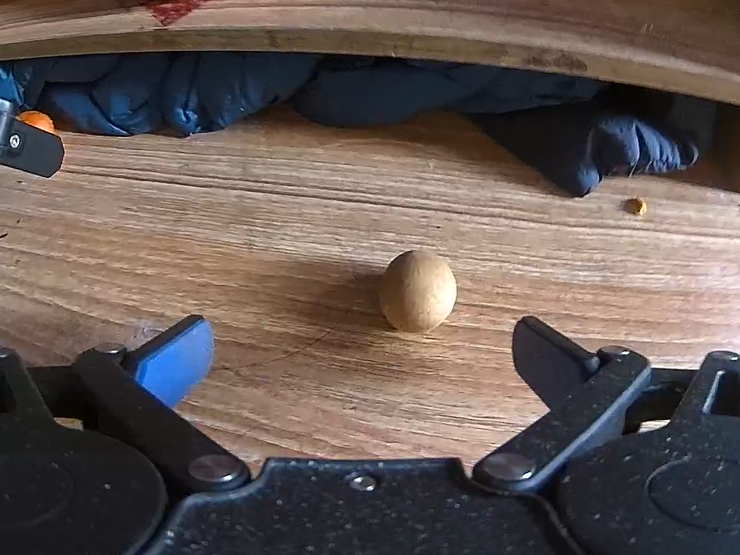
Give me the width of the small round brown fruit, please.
That'd be about 2.7 centimeters.
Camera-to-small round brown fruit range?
16.3 centimeters from the camera.
